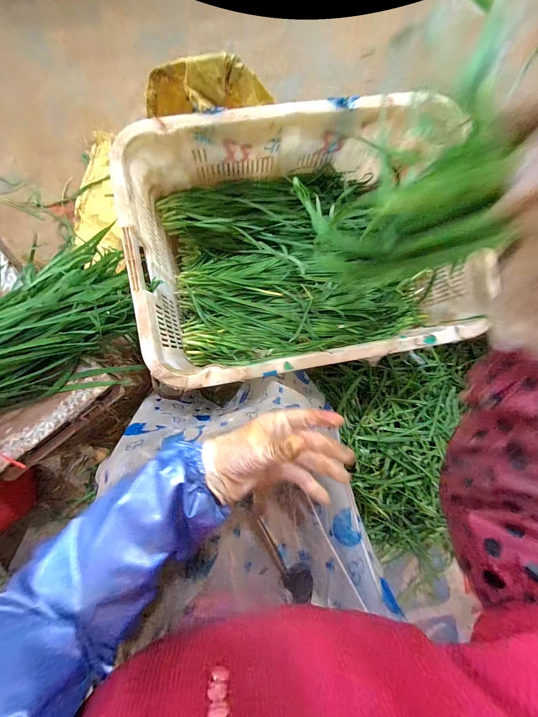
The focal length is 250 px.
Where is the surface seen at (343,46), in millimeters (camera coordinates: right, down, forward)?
(226, -947, 774)

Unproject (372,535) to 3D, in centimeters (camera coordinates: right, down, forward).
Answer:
(30.7, 52.3, 75.3)

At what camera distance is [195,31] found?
0.76 meters

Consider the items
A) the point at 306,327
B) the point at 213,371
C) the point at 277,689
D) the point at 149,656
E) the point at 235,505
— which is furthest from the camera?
the point at 306,327

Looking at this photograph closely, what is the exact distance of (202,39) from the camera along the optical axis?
2.516ft

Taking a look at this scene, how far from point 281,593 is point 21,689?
0.766ft

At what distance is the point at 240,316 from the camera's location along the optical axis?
0.60 meters

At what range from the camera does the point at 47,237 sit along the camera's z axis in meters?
0.75

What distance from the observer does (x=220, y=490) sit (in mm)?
243

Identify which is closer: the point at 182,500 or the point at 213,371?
the point at 182,500

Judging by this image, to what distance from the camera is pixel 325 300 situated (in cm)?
59.8

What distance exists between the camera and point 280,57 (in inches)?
31.60

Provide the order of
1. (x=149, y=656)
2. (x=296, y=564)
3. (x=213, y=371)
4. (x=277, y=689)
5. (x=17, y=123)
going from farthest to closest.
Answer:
(x=17, y=123)
(x=213, y=371)
(x=296, y=564)
(x=149, y=656)
(x=277, y=689)

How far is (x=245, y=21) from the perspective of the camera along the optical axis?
746mm

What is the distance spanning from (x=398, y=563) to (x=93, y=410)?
36.87 inches

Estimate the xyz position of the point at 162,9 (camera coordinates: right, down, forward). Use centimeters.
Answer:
(-30.1, -98.3, 71.7)

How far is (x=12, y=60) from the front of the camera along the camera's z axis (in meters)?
0.68

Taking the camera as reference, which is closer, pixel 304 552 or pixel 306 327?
pixel 304 552

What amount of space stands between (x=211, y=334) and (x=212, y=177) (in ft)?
1.14

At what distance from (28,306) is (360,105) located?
2.261ft

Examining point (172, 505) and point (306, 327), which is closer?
point (172, 505)

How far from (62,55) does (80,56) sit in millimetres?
46

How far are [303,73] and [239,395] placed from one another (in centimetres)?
105.5
